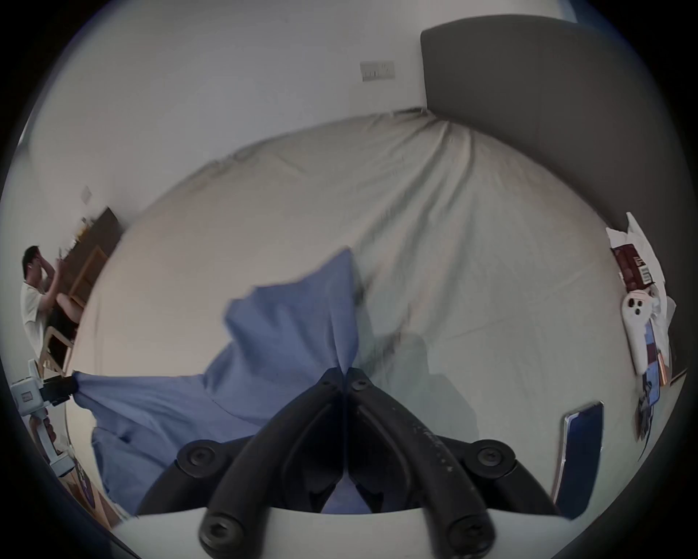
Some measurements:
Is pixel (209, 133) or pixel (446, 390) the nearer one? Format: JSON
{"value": "pixel (446, 390)"}
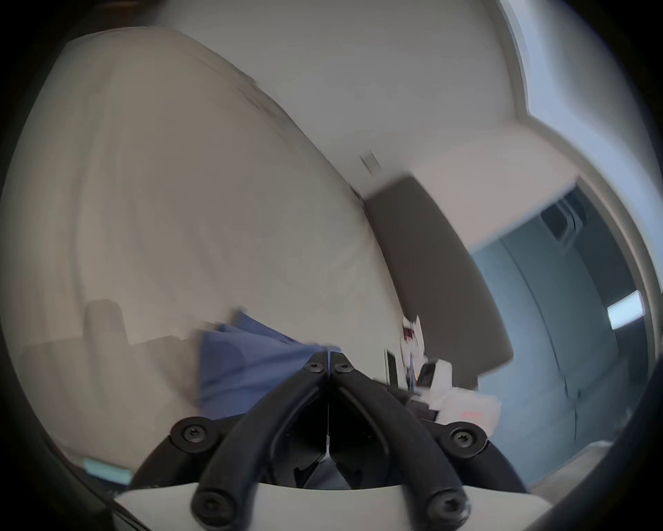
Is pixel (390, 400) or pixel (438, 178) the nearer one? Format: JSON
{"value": "pixel (390, 400)"}
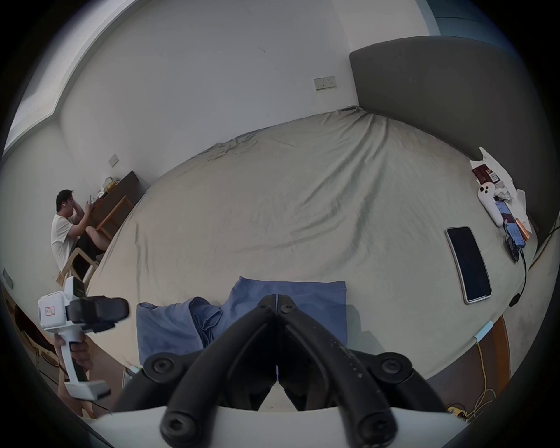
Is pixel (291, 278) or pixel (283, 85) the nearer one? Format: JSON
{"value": "pixel (291, 278)"}
